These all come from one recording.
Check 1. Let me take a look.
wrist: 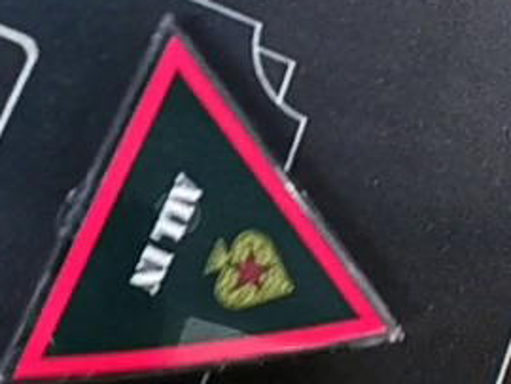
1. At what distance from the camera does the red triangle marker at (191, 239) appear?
Approximately 10.1 centimetres
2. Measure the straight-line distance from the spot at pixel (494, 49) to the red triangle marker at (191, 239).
Approximately 7.7 centimetres
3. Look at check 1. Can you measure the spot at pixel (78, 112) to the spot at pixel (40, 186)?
Approximately 1.5 centimetres
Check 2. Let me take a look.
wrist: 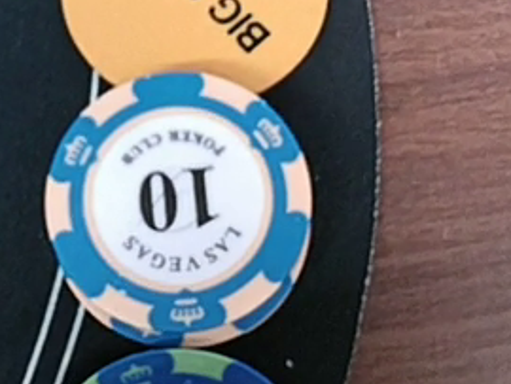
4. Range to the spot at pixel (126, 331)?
Approximately 9.6 centimetres
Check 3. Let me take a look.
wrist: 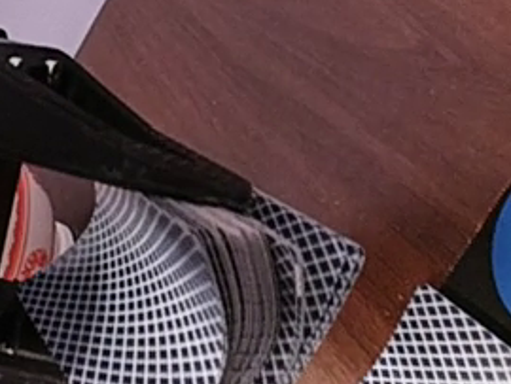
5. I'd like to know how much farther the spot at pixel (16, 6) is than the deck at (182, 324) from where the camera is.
Approximately 31.4 centimetres
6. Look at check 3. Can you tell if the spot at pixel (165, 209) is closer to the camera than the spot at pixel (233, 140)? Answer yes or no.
Yes
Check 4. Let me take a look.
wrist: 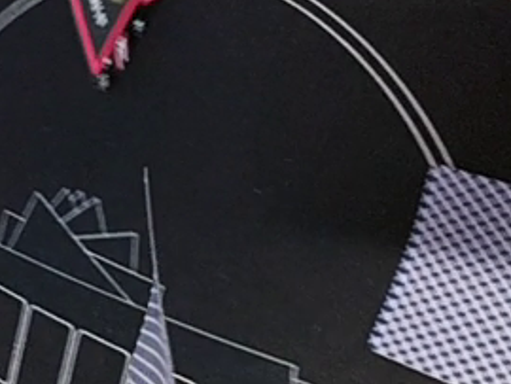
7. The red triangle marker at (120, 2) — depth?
Approximately 27.4 centimetres
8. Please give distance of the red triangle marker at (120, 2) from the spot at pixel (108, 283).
Approximately 12.4 centimetres
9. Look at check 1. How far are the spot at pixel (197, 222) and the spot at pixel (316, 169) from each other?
Approximately 2.8 centimetres
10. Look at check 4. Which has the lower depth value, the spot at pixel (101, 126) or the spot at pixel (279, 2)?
The spot at pixel (279, 2)
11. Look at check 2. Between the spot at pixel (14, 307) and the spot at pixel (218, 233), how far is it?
Approximately 3.8 centimetres
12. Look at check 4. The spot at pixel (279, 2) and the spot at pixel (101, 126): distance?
Approximately 10.0 centimetres
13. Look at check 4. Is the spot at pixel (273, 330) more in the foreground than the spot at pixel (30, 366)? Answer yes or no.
Yes
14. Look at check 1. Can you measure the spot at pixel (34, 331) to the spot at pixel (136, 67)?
Approximately 4.9 centimetres
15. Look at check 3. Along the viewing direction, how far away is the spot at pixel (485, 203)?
Approximately 17.5 centimetres
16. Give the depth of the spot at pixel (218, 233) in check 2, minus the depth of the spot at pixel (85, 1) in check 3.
-37.6 centimetres
